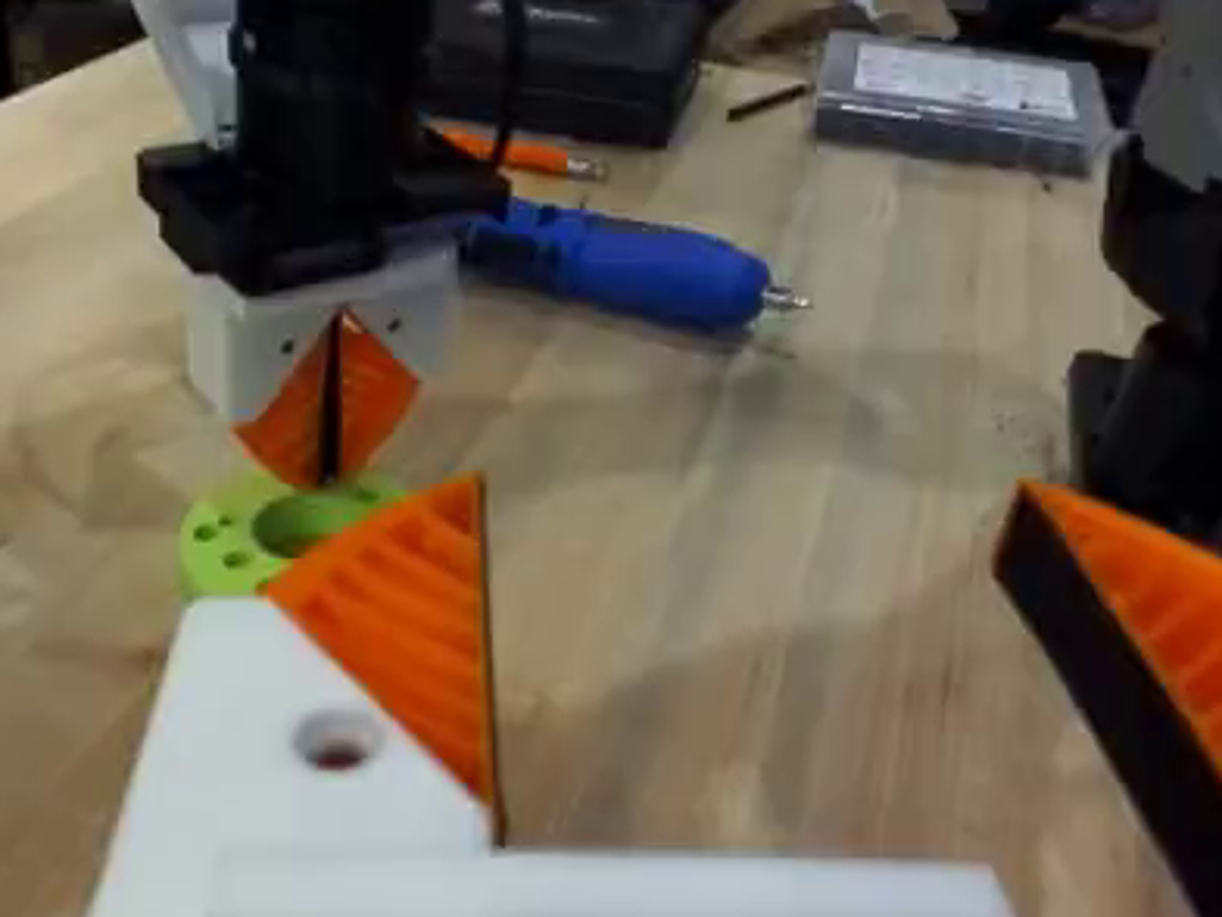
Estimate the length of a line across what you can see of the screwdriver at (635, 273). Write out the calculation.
Actual size ≈ 4.3 cm
Opposite edges: (626, 312), (648, 227)
Apparent size = sqrt((648 - 626)^2 + (312 - 227)^2) = 88 px
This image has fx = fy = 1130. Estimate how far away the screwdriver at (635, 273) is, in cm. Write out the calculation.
Distance from the camera = focal length * actual size / apparent size = 1130 * 4.3 / 88 = 55.2 cm
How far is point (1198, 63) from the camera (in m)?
0.37
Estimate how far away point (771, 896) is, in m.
0.10
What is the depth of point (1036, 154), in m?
0.77
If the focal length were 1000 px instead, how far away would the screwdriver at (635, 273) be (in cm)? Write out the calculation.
Distance from the camera = focal length * actual size / apparent size = 1000 * 4.3 / 88 = 48.9 cm
